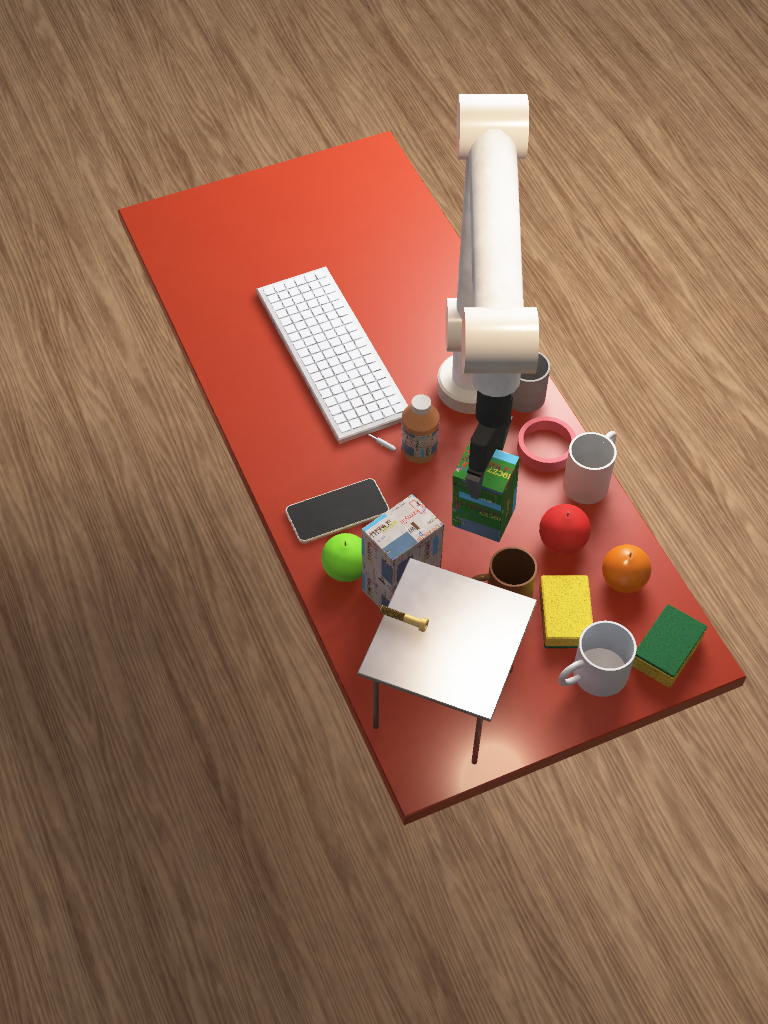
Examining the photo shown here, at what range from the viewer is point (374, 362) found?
236.5cm

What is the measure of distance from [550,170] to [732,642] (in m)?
1.46

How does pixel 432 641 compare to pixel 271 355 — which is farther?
pixel 271 355

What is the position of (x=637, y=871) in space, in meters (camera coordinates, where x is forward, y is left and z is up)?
(2.712, -0.479, -0.679)

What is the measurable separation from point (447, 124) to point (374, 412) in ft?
6.07

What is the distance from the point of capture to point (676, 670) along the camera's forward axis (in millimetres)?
2015

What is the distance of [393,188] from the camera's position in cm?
262.0

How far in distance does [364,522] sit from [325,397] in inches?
9.60

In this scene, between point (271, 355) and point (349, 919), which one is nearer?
point (271, 355)

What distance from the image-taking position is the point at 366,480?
2.23 metres

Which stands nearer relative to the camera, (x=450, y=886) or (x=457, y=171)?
(x=450, y=886)

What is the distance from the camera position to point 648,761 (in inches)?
111.83

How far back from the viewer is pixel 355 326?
2406 millimetres

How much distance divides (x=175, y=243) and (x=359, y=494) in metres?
0.64

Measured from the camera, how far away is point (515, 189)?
1858 mm

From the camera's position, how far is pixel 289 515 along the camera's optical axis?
2197 millimetres

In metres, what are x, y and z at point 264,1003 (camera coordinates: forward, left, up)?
(2.569, 0.214, -0.879)
